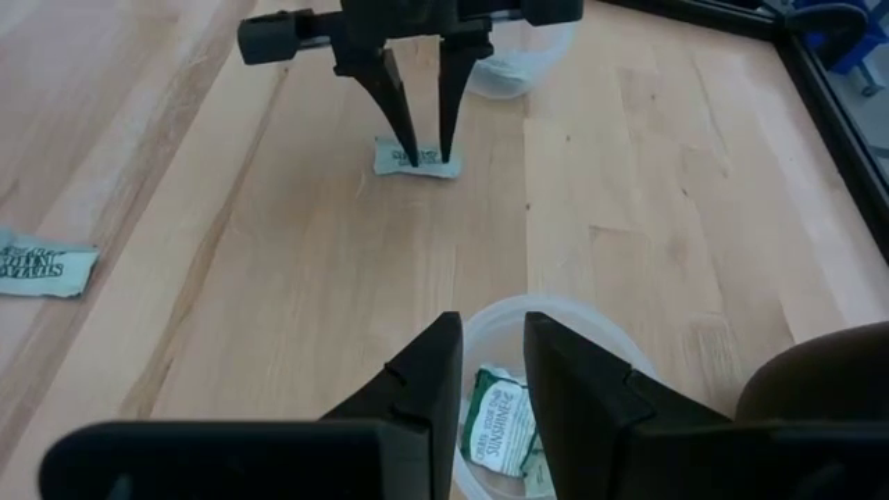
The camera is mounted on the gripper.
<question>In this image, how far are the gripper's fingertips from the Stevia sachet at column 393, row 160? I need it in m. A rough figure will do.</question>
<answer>~0.23 meters.</answer>
